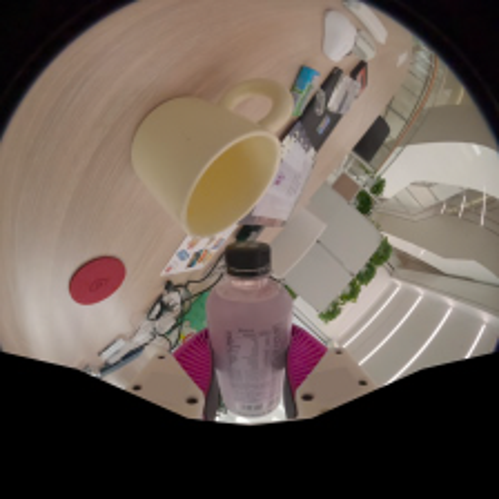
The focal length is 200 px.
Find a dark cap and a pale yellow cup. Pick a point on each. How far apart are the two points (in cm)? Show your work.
Dark cap: pixel (250, 259), depth ≈ 9.9 cm
Pale yellow cup: pixel (206, 161), depth ≈ 9.3 cm
Difference in the image plane ≈ 5.6 cm
Depth difference = 9.9 − 9.3 = 0.6 cm
Distance = √(difference in the image plane² + depth difference²) = √(5.6² + 0.6²) = 5.6 cm
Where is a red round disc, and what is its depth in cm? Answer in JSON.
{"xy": [96, 279], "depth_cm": 18.2}
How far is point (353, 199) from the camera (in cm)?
282.7
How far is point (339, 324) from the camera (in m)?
5.819
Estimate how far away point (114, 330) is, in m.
0.298
